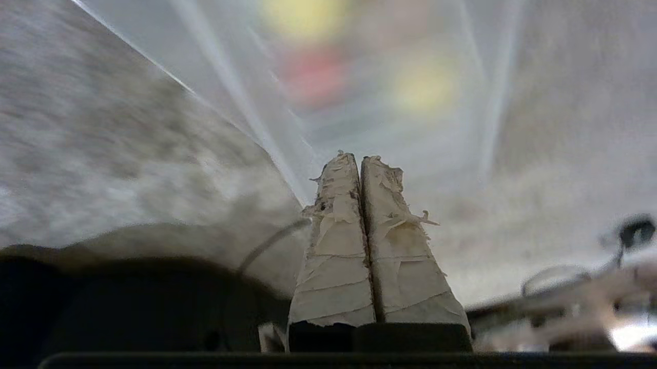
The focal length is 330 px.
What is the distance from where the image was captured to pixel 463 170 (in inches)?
19.75

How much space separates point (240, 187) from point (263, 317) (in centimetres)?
29.6

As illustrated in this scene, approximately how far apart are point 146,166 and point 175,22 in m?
0.182

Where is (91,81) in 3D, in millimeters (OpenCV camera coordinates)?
(-218, -97, 297)

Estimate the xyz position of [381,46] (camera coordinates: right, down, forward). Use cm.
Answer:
(5.0, -13.8, 32.1)

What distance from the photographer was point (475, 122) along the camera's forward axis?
1.402 ft

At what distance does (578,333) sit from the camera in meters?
1.776

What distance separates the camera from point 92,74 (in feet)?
0.961

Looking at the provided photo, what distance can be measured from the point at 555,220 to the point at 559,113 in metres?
0.326

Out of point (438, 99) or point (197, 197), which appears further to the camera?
point (197, 197)

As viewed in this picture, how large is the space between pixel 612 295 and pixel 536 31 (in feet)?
4.594

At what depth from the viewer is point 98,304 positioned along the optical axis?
1.522ft

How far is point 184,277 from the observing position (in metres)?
0.524

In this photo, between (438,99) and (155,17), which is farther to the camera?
(438,99)

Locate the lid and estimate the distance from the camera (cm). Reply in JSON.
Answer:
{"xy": [390, 118], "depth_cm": 39.5}

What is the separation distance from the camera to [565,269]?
93.6 cm

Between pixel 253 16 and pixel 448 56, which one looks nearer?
pixel 253 16

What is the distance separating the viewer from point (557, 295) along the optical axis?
3.771 feet
